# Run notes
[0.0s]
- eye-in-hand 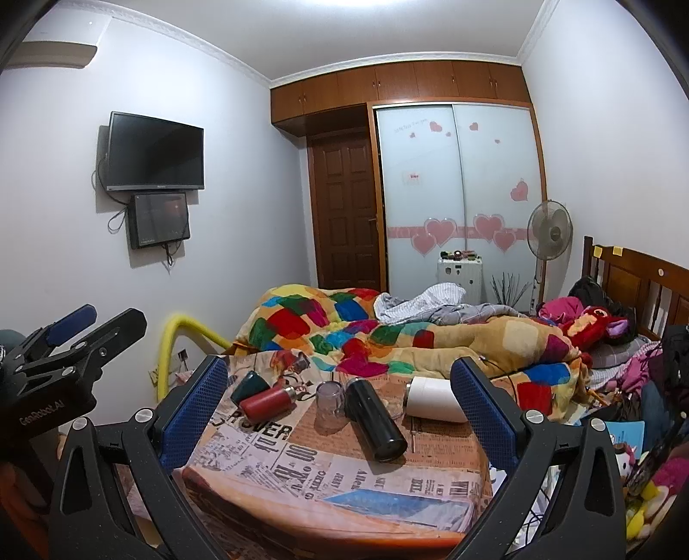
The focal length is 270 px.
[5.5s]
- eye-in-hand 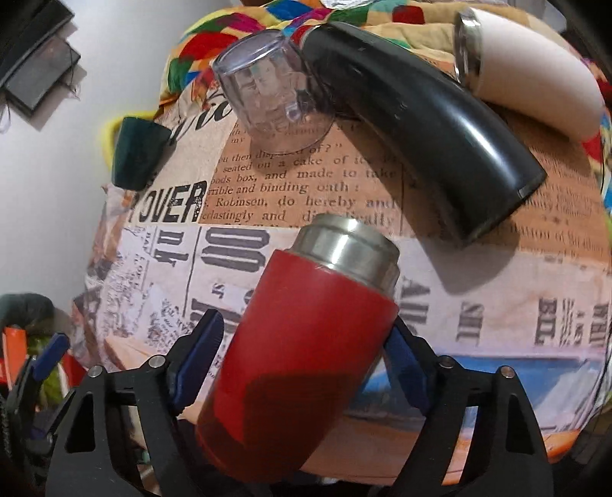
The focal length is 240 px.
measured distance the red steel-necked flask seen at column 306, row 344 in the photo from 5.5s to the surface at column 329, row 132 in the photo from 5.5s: 152 millimetres.
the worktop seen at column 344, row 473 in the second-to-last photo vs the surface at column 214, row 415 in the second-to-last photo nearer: The worktop seen at column 344, row 473 in the second-to-last photo.
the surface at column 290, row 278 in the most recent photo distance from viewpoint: 84 millimetres.
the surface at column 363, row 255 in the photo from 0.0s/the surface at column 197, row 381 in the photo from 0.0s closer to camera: The surface at column 197, row 381 in the photo from 0.0s.
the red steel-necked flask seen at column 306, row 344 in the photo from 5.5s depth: 78 millimetres.
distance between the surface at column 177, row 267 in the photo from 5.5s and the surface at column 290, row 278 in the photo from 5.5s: 142 millimetres.
